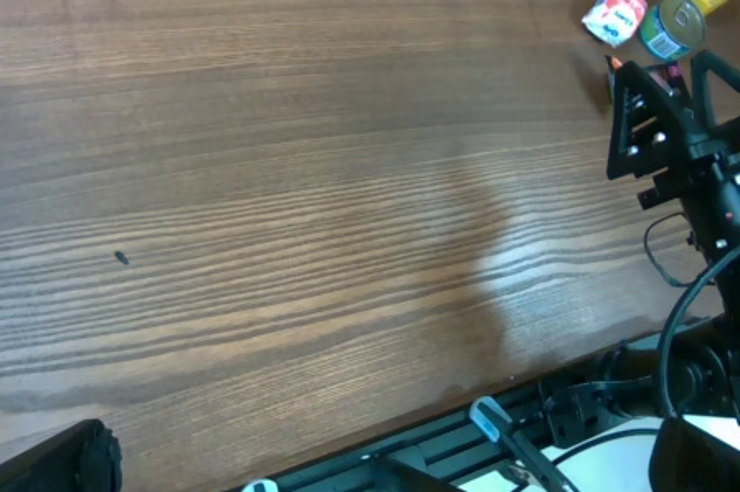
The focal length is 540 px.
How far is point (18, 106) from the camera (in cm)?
42.1
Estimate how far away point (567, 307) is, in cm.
54.9
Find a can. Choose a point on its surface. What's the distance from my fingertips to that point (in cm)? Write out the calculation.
Where the fingertips would meet: at (378, 448), depth ≈ 9.5 cm
Can: at (674, 23), depth ≈ 64.4 cm
Ahead = object depth - fingertip depth = 64.4 - 9.5 = 54.9 cm
Right of the fingertips ≈ 35.4 cm
Down from the fingertips ≈ -31.9 cm
Distance = √(ahead² + right² + down²) = √(54.9² + 35.4² + (-31.9)²) = 72.7 cm
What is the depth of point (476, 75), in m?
0.57
